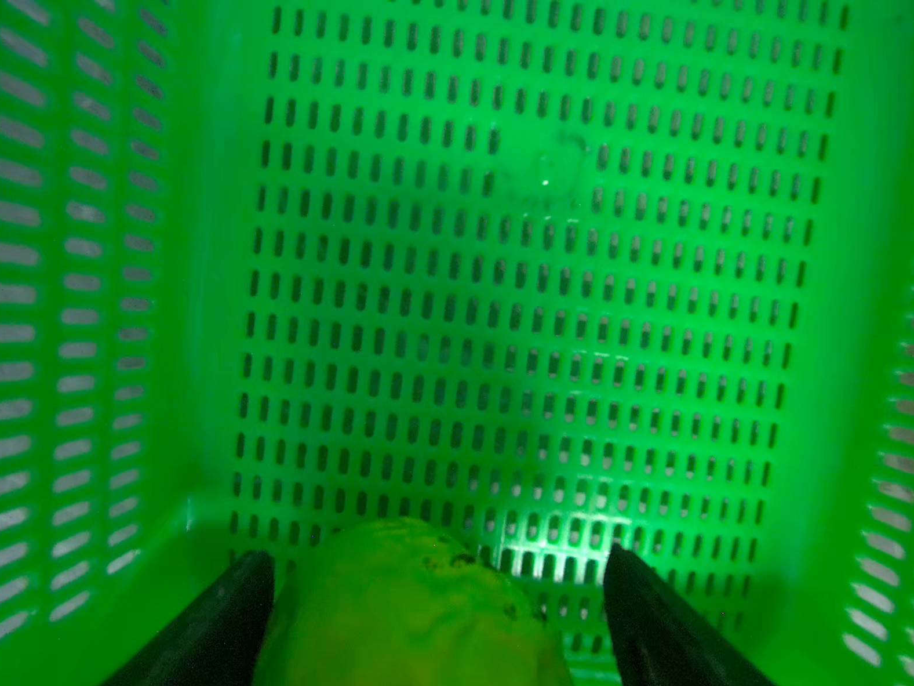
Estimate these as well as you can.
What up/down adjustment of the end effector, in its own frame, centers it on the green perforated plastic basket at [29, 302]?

5.9 cm up.

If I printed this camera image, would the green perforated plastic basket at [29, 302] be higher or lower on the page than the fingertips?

Higher.

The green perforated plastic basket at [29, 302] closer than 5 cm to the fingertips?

Nope.

